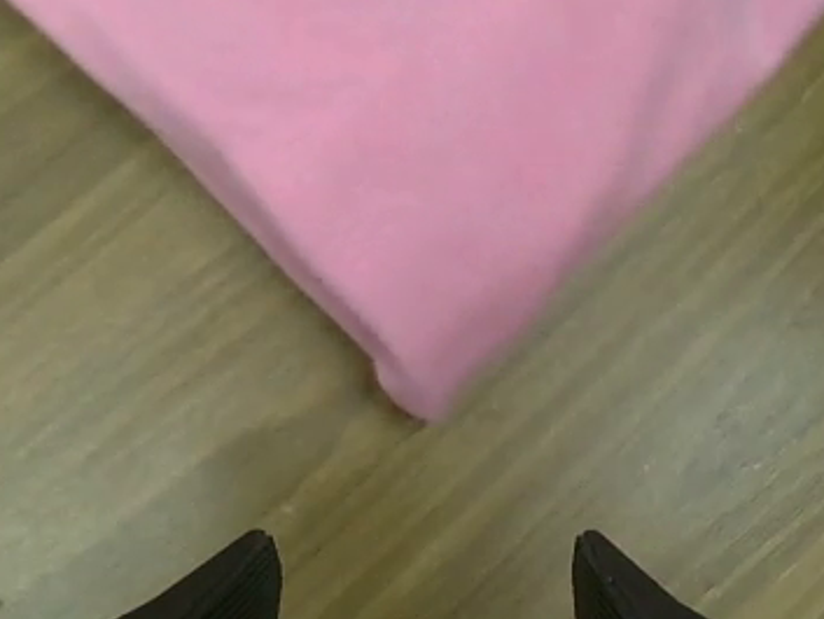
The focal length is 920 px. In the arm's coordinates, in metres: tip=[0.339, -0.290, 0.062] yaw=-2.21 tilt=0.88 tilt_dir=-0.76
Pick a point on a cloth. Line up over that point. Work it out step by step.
Cloth: at (430, 75)
Going straight down, the gripper lands at: (402, 512)
Error right in the image ≈ 0.006 m
Error up in the image ≈ 0.092 m
Image right, in the arm's axes = (cos(yaw), sin(yaw)) = (cos(-2.21), sin(-2.21)) = (-0.597, -0.803)
Image up, in the arm's axes = (-sin(yaw), cos(yaw)) = (0.803, -0.597)
Move = error right × image right + error up × image up = 0.006 × (-0.597, -0.803) + 0.092 × (0.803, -0.597) = (0.070, -0.060) m
Target = tip + move = (0.339, -0.290) + (0.070, -0.060) = (0.409, -0.350) m
Distance to move = √(0.070² + (-0.060)²) = 0.092 m
Already lined up (within 0.02 m)? 0.092 ≥ 0.02, so no
